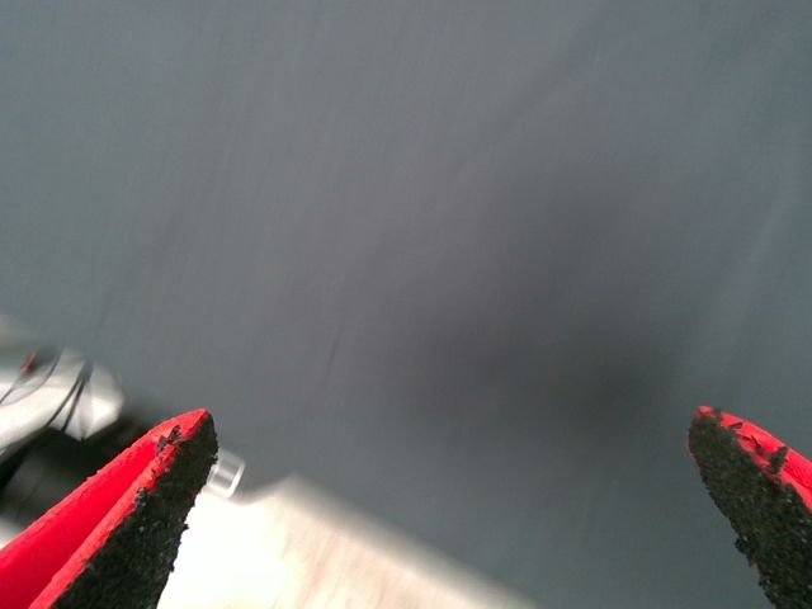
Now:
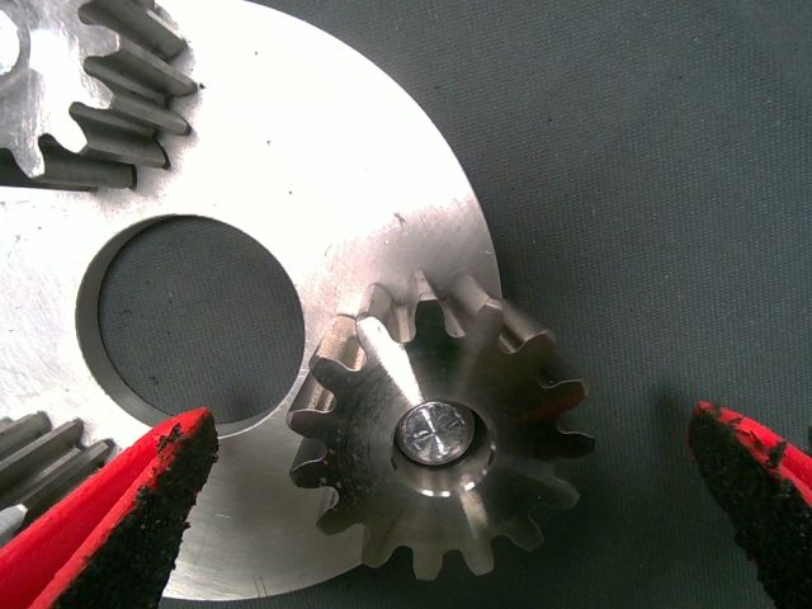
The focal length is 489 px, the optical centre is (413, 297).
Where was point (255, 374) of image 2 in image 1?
out of view
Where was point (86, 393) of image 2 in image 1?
out of view
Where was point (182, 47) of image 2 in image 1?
out of view
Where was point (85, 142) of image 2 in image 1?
out of view
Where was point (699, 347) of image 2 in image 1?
out of view
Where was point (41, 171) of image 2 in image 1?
out of view
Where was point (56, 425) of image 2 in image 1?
out of view
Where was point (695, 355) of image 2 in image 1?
out of view
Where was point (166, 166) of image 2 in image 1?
out of view
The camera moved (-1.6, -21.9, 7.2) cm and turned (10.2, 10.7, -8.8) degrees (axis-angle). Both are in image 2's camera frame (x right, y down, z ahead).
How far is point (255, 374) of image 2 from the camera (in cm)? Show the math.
In image 1: out of view, so can't triangulate
Depth by eye ~ 11.4 cm
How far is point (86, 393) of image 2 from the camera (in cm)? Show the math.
In image 1: out of view, so can't triangulate
Depth by eye ~ 10.8 cm
